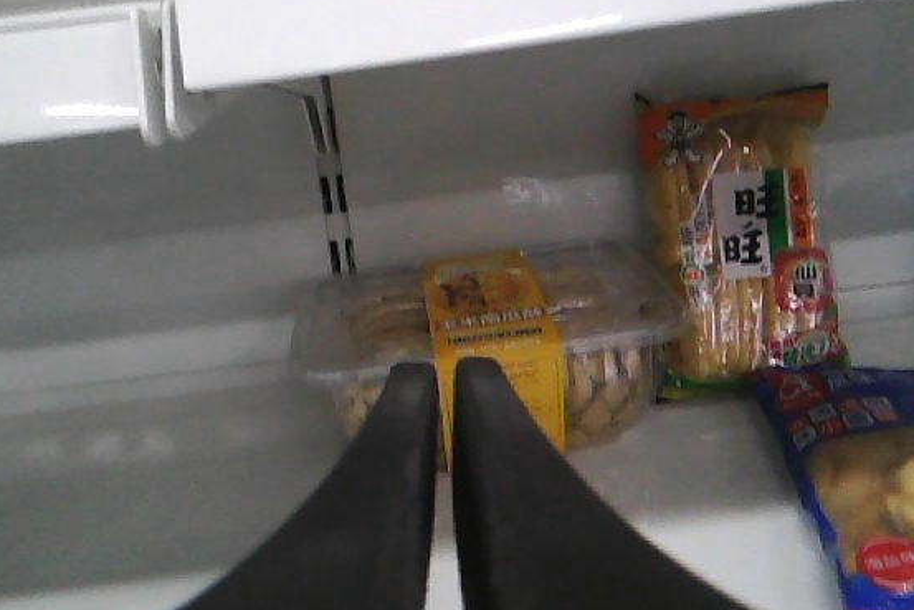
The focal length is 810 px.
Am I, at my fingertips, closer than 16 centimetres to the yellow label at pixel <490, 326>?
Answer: no
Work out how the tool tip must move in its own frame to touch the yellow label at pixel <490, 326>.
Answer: right 0.033 metres, down 0.163 metres and forward 0.327 metres
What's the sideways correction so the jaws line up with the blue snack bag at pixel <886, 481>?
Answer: right 0.223 metres
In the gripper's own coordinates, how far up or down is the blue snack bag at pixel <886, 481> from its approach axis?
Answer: down 0.196 metres
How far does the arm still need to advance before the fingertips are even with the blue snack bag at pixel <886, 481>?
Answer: approximately 0.228 metres
